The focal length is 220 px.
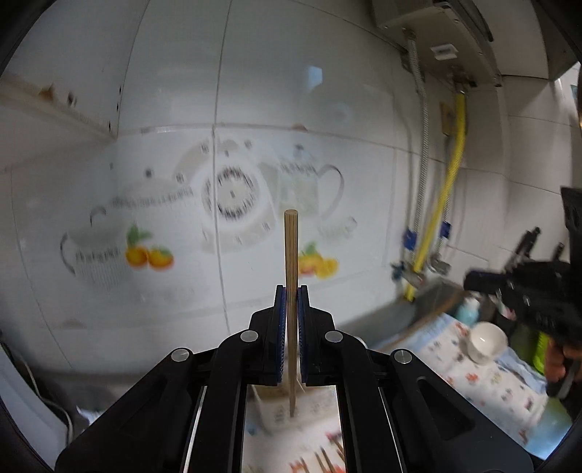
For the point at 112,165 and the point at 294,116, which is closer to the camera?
the point at 112,165

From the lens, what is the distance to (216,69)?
8.42 inches

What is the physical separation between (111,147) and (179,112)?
9.4cm

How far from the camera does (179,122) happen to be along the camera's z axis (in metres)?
0.216

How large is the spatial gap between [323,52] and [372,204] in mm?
283

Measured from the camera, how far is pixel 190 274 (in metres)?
0.272

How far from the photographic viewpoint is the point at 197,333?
0.973 ft

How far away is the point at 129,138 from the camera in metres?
0.192

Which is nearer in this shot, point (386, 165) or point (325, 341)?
point (325, 341)

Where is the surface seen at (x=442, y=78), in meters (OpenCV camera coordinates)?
(0.402, -0.420, 0.388)

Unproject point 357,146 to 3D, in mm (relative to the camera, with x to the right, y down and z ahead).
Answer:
(107, -147, 342)

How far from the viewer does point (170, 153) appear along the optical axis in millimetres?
223

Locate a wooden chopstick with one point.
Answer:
[291, 251]

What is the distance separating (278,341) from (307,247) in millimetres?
269

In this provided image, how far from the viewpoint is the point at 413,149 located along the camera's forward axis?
412mm

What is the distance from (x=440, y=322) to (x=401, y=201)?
1.196 ft

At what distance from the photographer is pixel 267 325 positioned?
89 mm

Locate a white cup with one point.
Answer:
(486, 342)

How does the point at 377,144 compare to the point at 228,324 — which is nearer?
the point at 228,324
